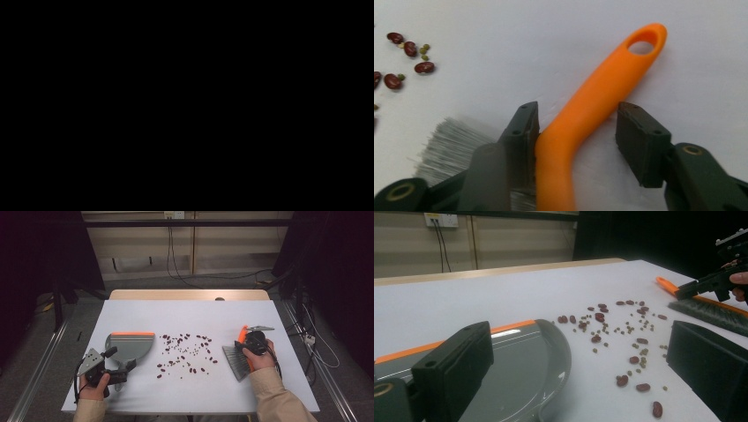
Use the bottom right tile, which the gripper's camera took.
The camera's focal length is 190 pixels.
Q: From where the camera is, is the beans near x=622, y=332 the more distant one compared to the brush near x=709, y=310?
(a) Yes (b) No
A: (b)
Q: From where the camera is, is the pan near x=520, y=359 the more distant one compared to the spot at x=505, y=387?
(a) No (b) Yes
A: (b)
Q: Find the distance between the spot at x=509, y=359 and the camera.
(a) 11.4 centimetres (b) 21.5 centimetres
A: (b)
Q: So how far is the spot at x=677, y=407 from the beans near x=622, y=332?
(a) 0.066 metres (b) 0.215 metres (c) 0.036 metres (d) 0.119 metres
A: (d)
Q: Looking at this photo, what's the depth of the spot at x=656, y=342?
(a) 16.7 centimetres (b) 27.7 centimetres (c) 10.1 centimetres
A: (b)
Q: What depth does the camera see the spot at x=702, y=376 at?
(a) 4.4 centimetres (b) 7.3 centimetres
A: (b)
